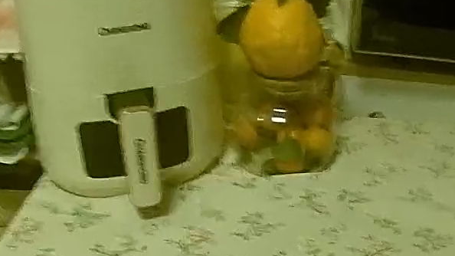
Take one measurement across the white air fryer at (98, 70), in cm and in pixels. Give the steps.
True size: about 22.7 cm
Endpoints: (25, 78), (218, 58)
Apparent size = sqrt((218 - 25)^2 + (78 - 58)^2) = 194 px
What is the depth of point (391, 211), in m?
0.665
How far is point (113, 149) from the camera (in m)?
0.640
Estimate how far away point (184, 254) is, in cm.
60.1
